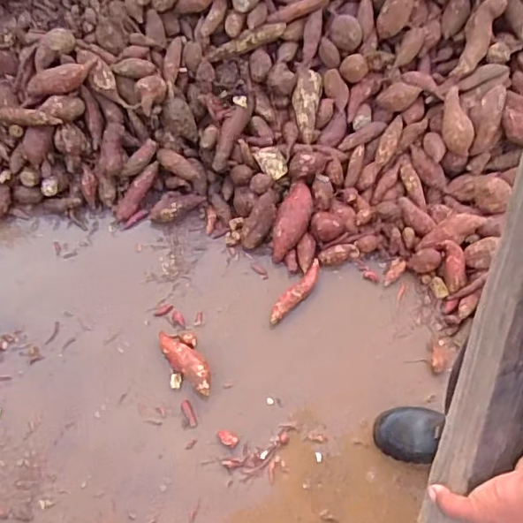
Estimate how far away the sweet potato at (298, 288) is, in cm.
135.1
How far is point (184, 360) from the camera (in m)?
1.224
